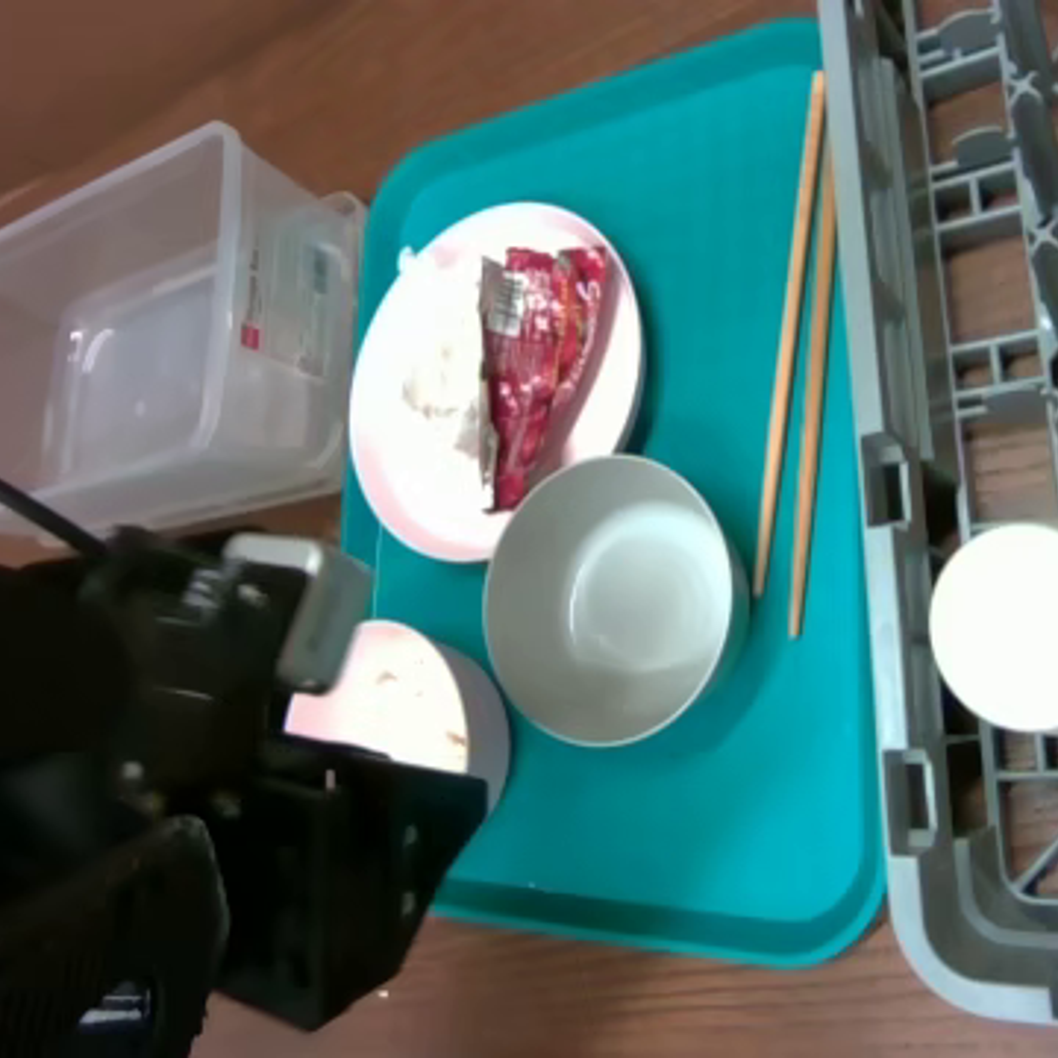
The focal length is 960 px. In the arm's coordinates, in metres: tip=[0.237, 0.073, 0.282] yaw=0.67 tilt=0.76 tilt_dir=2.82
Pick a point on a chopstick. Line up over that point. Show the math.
Chopstick: at (771, 465)
Where the gripper would land: (1033, 755)
Offset right in the image ~ -0.100 m
Offset up in the image ~ 0.119 m
Image right, in the arm's axes = (cos(yaw), sin(yaw)) = (cos(0.67), sin(0.67)) = (0.784, 0.621)
Image up, in the arm's axes = (-sin(yaw), cos(yaw)) = (-0.621, 0.784)
Move = offset right * image right + offset up * image up = -0.100 * (0.784, 0.621) + 0.119 * (-0.621, 0.784) = (-0.152, 0.031) m
Target = tip + move = (0.237, 0.073) + (-0.152, 0.031) = (0.085, 0.104) m
Distance to move = sqrt((-0.152)**2 + 0.031**2) = 0.155 m
Lined up already (within 0.02 m)? 0.155 >= 0.02, so no
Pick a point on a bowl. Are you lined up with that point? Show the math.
Bowl: at (615, 603)
Where the gripper would land: (1033, 755)
Offset right in the image ~ -0.177 m
Offset up in the image ~ 0.063 m
Image right, in the arm's axes = (cos(yaw), sin(yaw)) = (cos(0.67), sin(0.67)) = (0.784, 0.621)
Image up, in the arm's axes = (-sin(yaw), cos(yaw)) = (-0.621, 0.784)
Move = offset right * image right + offset up * image up = -0.177 * (0.784, 0.621) + 0.063 * (-0.621, 0.784) = (-0.178, -0.061) m
Target = tip + move = (0.237, 0.073) + (-0.178, -0.061) = (0.059, 0.012) m
Distance to move = sqrt((-0.178)**2 + (-0.061)**2) = 0.188 m
Lined up (within 0.02 m)? 0.188 >= 0.02, so no
